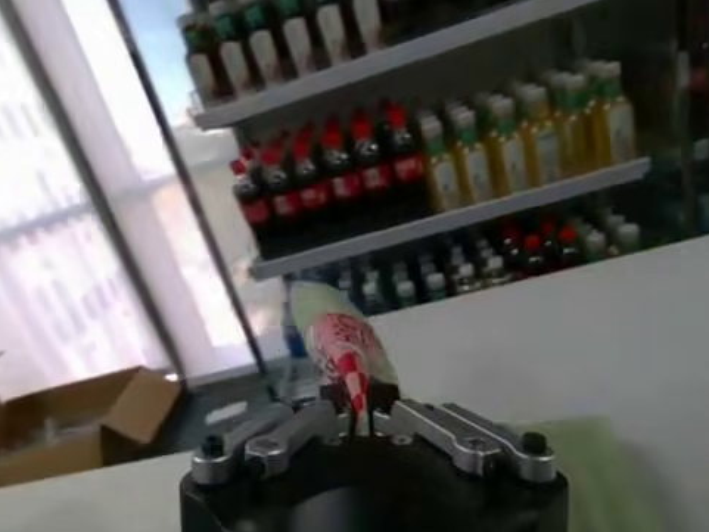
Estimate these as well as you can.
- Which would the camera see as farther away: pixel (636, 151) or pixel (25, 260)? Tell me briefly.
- The farther one is pixel (25, 260).
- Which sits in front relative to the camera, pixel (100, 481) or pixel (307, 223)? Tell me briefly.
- Pretty sure it's pixel (100, 481).
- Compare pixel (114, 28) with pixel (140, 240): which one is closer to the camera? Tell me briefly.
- pixel (114, 28)
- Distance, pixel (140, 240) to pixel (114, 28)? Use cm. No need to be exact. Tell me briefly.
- roughly 74 cm
